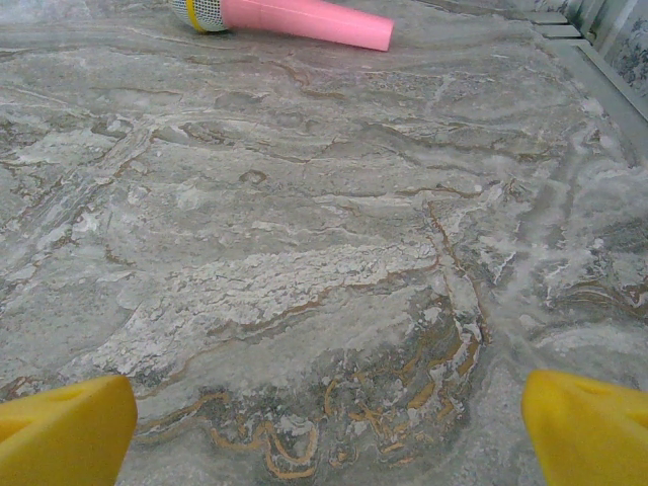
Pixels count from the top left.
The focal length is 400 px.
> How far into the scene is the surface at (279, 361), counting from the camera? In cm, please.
Depth: 15.7 cm.
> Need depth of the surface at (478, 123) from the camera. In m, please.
It's about 0.256 m away.
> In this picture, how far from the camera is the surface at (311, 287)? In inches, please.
Depth: 7.0 in.
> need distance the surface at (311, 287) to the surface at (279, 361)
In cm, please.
3.7 cm
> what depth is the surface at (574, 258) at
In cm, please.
The surface at (574, 258) sits about 19.0 cm away.
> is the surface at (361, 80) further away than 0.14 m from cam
yes
